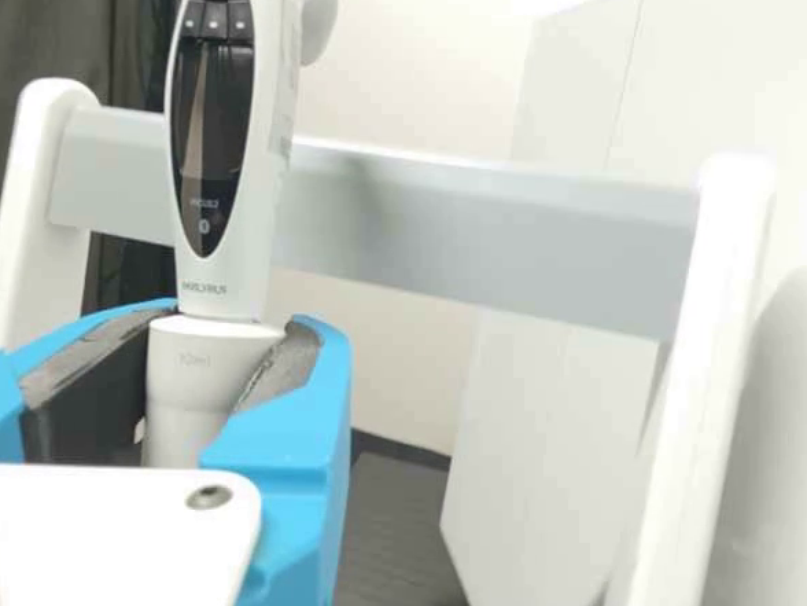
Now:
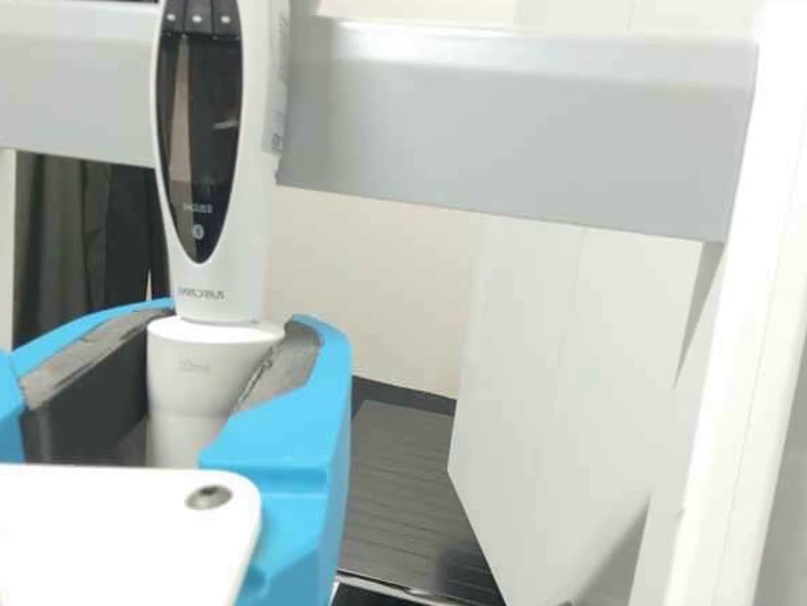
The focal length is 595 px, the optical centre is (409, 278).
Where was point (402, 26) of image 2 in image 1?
[424, 159]
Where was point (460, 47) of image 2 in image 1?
[468, 178]
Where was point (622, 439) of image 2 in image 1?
[599, 500]
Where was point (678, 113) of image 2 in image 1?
[636, 241]
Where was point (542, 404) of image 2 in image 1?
[530, 464]
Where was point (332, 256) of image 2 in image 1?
[335, 307]
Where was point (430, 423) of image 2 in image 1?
[424, 478]
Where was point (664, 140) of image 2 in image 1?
[626, 261]
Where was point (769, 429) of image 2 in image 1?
[705, 497]
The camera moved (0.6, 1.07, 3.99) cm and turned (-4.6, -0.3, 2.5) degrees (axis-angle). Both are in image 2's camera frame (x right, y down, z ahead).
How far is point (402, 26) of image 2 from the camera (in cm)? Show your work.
In image 1: (424, 159)
Lens distortion: small
Without the rotation = (424, 159) rotated by (4.6, 0.3, -2.5) degrees = (421, 108)
Disparity in y = 108 - 26 = 82 px
Pixels from centre = 108 - 278 = -170 px
Depth = (focal length * move down - pixels from centre * move ahead) / disparity = (595 * 1.07 - (-170) * 3.99) / 82 = (636.65 - (-678.3)) / 82 = 1314.95 / 82 = 16.0 cm
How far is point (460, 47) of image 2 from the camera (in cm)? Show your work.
In image 1: (468, 178)
Lens distortion: small
Without the rotation = (468, 178) rotated by (4.6, 0.3, -2.5) degrees = (467, 125)
Disparity in y = 125 - 47 = 78 px
Pixels from centre = 125 - 278 = -153 px
Depth = (focal length * move down - pixels from centre * move ahead) / disparity = (595 * 1.07 - (-153) * 3.99) / 78 = (636.65 - (-610.47)) / 78 = 1247.12 / 78 = 16.0 cm
